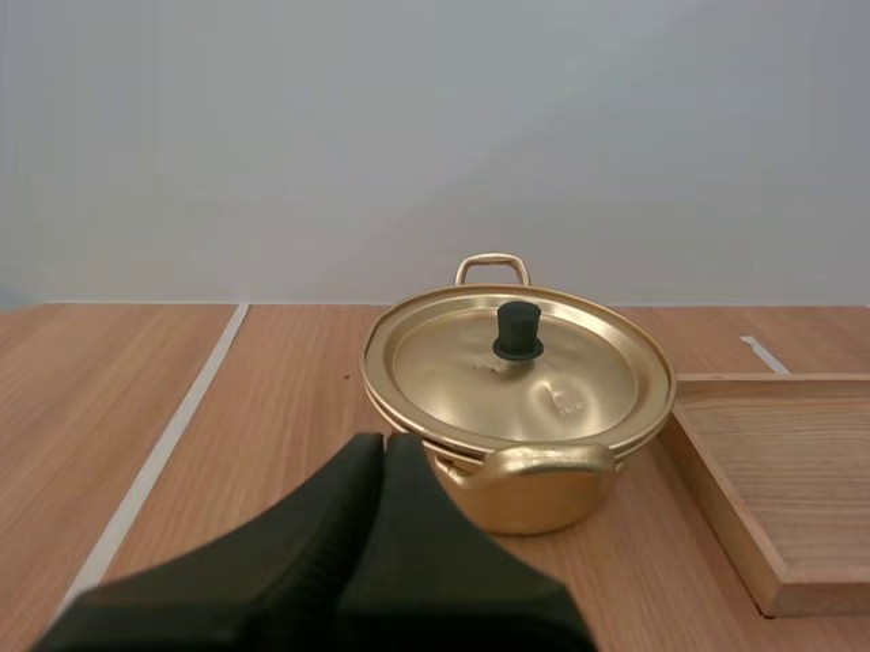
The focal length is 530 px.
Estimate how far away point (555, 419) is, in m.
0.24
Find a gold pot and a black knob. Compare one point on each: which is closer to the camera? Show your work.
Gold pot: at (544, 496), depth ≈ 22.4 cm
Black knob: at (517, 330), depth ≈ 27.6 cm
Compare the depths: 22.4 < 27.6
Answer: gold pot
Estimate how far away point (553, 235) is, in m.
0.47
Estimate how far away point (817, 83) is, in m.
0.41
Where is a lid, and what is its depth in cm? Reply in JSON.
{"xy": [449, 367], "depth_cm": 27.8}
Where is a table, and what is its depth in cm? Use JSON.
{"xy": [109, 408], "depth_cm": 34.9}
